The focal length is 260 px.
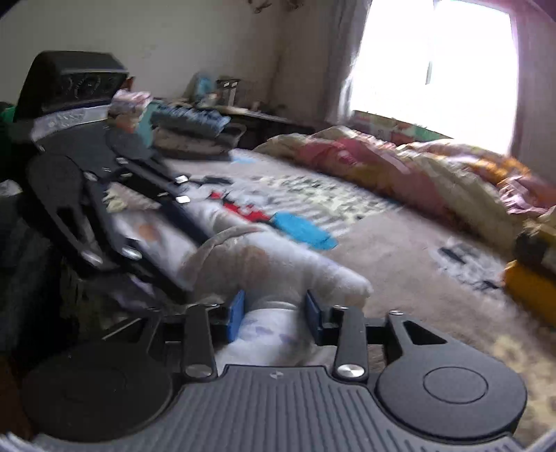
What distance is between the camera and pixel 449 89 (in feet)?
4.323

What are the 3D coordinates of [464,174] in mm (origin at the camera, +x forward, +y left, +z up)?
(643, -588, 192)

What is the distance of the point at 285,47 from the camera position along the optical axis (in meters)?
2.084

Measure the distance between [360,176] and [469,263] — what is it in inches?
21.34

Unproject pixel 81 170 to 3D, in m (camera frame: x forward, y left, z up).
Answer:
(0.136, 0.135, 0.044)

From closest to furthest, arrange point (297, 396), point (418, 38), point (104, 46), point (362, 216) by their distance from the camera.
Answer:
point (297, 396) < point (362, 216) < point (104, 46) < point (418, 38)

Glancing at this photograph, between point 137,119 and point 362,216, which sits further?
point 137,119

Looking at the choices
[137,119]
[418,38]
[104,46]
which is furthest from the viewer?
[418,38]

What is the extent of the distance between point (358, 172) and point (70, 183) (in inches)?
34.33

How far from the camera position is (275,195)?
1.678ft

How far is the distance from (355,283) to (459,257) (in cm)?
40.3

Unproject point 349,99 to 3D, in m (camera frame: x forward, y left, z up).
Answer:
(1.745, -0.557, 1.047)

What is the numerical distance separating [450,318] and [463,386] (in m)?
0.242

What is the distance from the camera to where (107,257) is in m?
0.128

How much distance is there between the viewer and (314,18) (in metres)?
1.784

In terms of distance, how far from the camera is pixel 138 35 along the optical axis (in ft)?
4.098

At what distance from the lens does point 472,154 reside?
77.9 centimetres

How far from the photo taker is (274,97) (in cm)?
229.7

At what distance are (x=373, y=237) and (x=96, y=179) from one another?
0.392 metres

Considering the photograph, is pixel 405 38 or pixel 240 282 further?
pixel 405 38

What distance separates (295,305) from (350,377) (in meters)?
0.082

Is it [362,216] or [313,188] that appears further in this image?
[313,188]

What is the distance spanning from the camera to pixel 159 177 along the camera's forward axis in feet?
0.662
